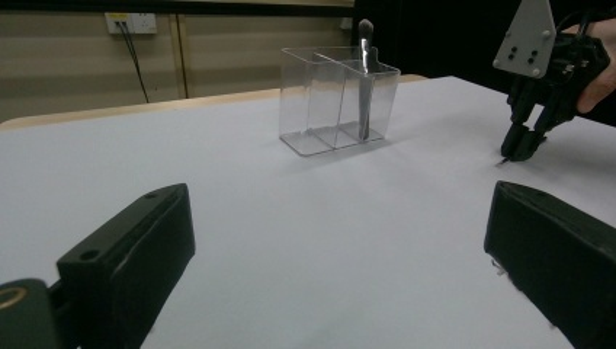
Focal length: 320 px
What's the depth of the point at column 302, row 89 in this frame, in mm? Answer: Around 310 mm.
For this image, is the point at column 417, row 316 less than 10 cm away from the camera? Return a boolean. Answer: False
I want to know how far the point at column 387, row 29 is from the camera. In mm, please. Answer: Around 1431 mm.
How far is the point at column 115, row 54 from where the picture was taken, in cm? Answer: Around 123.9 cm.
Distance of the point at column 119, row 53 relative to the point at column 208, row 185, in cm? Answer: Around 126.5 cm.
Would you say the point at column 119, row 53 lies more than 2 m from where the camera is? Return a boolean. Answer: False
